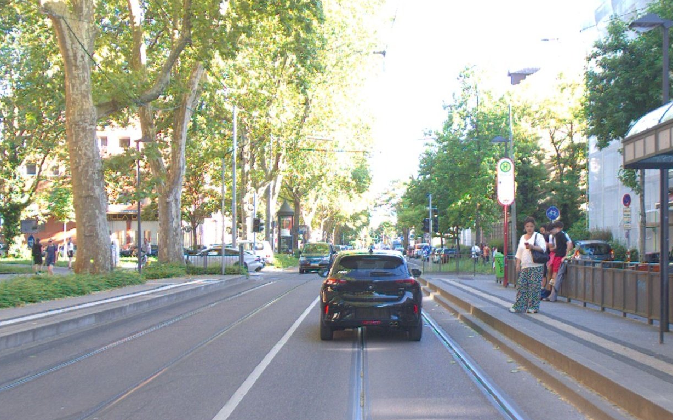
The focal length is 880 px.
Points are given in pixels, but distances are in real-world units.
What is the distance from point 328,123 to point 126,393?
176ft

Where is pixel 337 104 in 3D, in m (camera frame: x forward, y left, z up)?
(62.04, -0.10, 7.01)

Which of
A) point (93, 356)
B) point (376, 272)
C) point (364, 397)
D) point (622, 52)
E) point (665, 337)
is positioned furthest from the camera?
point (622, 52)

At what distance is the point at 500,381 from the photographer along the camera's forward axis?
9989 mm

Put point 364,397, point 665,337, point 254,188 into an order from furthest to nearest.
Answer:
1. point 254,188
2. point 665,337
3. point 364,397

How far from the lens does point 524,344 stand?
12342mm

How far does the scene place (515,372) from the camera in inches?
419

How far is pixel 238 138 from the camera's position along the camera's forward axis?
62110mm

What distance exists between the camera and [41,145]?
7030 cm

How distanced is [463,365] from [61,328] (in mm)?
6662

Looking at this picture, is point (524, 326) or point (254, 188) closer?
point (524, 326)

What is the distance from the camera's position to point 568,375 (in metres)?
9.33

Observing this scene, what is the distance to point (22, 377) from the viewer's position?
35.2 feet

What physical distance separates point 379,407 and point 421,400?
54cm

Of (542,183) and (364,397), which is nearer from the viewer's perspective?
(364,397)

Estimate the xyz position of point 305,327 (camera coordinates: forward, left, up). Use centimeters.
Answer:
(1675, 58, -211)

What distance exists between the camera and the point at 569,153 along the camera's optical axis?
228 feet

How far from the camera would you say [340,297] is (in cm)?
1383

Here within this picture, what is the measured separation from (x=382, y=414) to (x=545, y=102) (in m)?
66.2

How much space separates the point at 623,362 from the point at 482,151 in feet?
182

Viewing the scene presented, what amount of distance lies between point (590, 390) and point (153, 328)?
35.0 ft

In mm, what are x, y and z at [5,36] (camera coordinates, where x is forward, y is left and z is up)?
(39288, 14236, 7093)
